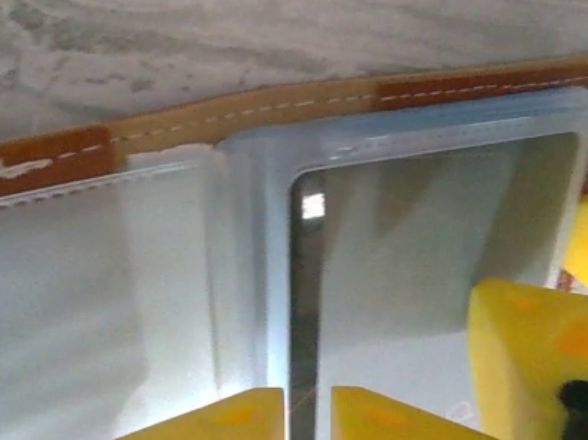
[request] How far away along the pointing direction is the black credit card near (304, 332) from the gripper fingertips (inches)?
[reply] 0.5 in.
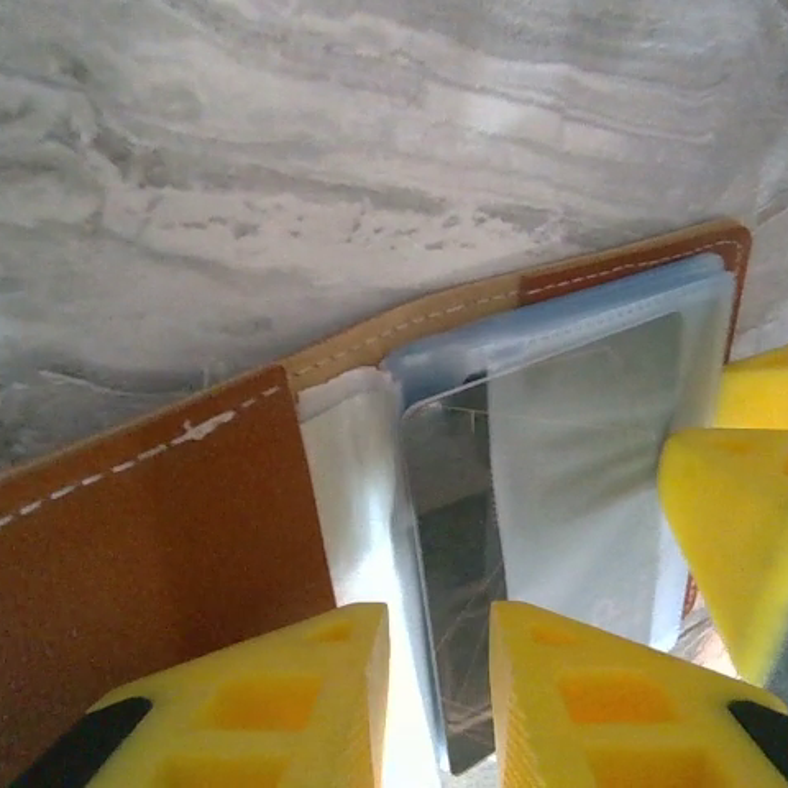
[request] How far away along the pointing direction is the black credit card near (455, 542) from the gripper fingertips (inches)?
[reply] 0.4 in.
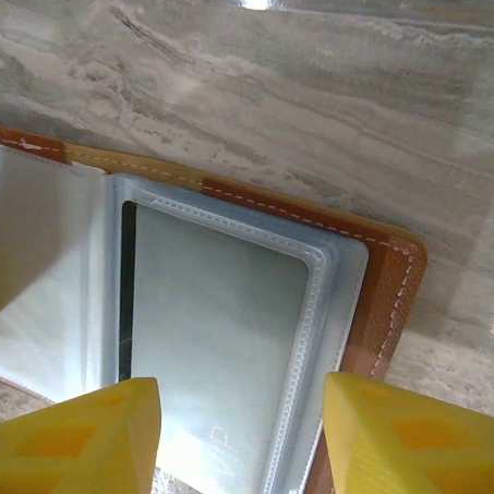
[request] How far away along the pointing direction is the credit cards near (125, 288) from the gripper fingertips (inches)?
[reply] 1.4 in.
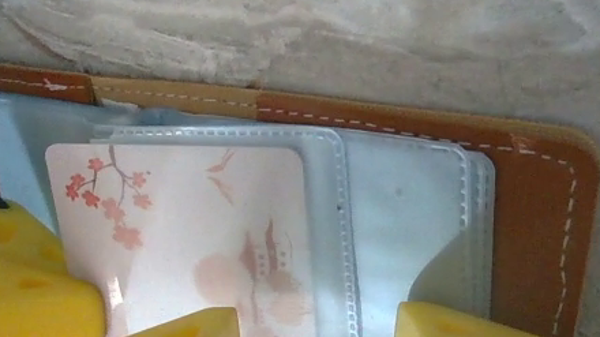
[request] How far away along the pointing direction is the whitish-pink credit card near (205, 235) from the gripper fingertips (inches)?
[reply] 0.6 in.
